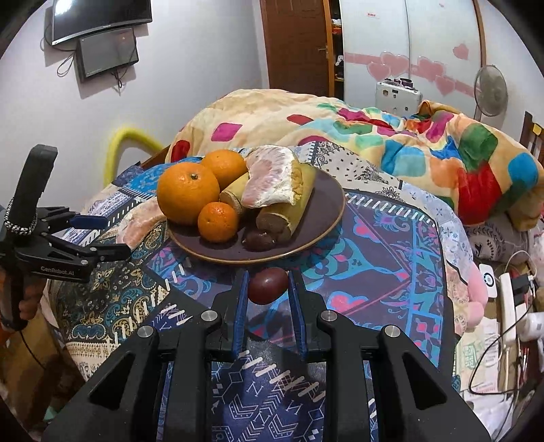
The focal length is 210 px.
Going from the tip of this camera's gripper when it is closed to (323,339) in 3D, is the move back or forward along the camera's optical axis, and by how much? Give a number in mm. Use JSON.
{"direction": "back", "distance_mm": 61}

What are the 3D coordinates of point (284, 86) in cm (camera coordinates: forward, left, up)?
(227.9, -23.4, 178.7)

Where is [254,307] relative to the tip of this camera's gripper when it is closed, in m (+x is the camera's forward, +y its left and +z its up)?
(0.019, 0.010, -0.025)

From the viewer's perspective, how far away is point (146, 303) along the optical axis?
0.501ft

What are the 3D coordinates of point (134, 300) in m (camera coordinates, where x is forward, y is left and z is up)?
(0.156, 0.120, -0.068)

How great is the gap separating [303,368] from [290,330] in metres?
0.029

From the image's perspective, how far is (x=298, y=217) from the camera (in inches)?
6.99

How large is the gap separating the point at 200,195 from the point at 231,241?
2.07 inches

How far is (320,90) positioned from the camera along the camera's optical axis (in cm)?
210.9

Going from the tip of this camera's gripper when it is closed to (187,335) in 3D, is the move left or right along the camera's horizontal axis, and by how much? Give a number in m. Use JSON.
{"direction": "left", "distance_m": 0.030}

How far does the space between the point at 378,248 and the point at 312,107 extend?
0.713 m

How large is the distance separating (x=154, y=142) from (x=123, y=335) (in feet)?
4.767

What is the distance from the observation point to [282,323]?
13.7 centimetres

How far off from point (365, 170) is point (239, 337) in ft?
1.166

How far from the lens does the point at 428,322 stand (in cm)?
11.3

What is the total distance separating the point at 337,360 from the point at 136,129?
1.493 meters

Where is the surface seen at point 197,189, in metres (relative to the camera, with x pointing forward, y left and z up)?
(0.186, 0.063, 0.033)

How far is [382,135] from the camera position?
491mm

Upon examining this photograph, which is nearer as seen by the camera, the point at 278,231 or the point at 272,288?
the point at 272,288

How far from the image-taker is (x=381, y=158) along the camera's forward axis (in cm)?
42.2

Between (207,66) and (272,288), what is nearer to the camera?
(272,288)

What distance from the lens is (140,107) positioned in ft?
3.466

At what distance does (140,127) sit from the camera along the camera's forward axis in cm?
112.4

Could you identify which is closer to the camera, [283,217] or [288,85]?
[283,217]

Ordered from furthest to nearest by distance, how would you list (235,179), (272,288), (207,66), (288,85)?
(288,85), (207,66), (235,179), (272,288)

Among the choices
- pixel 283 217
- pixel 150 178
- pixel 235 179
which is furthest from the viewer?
pixel 150 178

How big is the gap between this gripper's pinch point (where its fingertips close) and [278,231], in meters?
0.055
